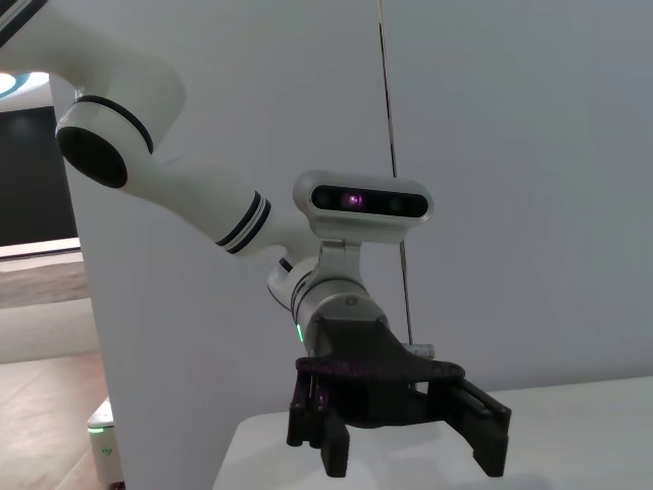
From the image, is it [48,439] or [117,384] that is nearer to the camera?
[117,384]

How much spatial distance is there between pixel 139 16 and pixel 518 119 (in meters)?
0.445

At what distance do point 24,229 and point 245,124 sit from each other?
4.774 m

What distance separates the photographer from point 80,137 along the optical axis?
416 millimetres

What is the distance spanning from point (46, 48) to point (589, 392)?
63.8cm

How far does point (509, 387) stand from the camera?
0.764 metres

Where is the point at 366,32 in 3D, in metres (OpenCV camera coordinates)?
(0.037, -0.241, 0.699)

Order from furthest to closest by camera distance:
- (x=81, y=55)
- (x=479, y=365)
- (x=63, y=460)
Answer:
(x=63, y=460) → (x=479, y=365) → (x=81, y=55)

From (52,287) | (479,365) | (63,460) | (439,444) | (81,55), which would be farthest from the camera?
(52,287)

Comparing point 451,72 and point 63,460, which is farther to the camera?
point 63,460

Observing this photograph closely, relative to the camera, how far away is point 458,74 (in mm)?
703

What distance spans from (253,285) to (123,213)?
0.177 m

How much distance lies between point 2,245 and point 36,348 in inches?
54.71

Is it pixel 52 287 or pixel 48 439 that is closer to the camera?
pixel 48 439

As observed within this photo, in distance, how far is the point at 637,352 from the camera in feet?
2.450

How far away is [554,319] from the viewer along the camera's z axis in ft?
2.447

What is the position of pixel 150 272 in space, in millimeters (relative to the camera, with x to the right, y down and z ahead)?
(-224, 32, 757)

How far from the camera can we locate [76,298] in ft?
15.424

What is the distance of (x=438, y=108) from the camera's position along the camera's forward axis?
2.329 ft

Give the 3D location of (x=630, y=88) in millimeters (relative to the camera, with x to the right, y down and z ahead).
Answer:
(330, -176, 695)

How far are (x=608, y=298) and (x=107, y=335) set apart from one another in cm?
61.0

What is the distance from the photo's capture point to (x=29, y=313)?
181.91 inches

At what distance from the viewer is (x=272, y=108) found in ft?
2.353
